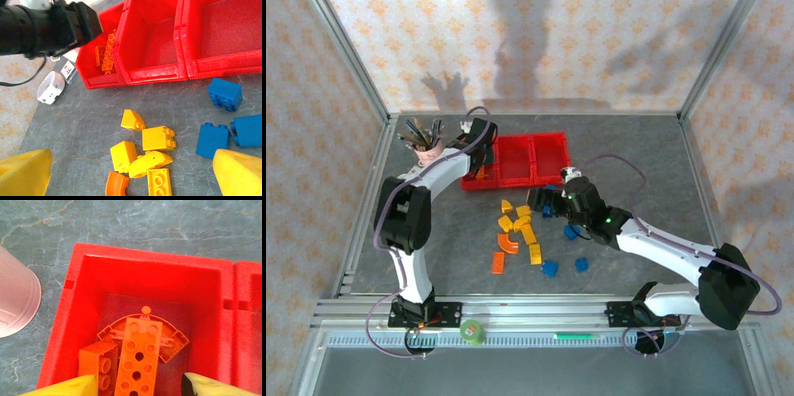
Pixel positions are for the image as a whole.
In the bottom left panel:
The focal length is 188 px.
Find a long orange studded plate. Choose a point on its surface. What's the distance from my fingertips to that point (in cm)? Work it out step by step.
Where the fingertips would meet: at (137, 383), depth ≈ 9.4 cm
Long orange studded plate: at (136, 366), depth ≈ 15.6 cm
Forward = object depth - fingertip depth = 15.6 - 9.4 = 6.2 cm
Right of the fingertips ≈ 0.0 cm
Down from the fingertips ≈ 0.9 cm
Distance = sqrt(forward^2 + right^2 + down^2) = sqrt(6.2^2 + 0.0^2 + 0.9^2) = 6.3 cm
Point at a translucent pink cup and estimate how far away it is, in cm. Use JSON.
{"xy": [6, 291], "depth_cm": 16.3}
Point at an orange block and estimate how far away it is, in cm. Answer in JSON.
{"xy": [97, 363], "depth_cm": 14.8}
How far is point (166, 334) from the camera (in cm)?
18.1
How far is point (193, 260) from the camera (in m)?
0.138
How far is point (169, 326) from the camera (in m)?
0.185
